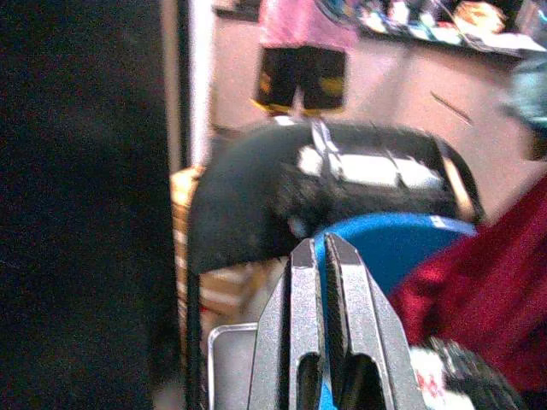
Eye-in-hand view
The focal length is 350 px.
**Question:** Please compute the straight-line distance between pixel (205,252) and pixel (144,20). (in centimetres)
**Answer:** 25.6cm.

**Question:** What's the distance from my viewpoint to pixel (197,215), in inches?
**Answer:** 16.3in.

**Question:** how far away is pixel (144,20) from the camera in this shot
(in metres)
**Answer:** 0.237m.

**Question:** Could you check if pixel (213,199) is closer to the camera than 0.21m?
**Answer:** Nope.

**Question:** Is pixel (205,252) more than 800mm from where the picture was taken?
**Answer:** Nope.

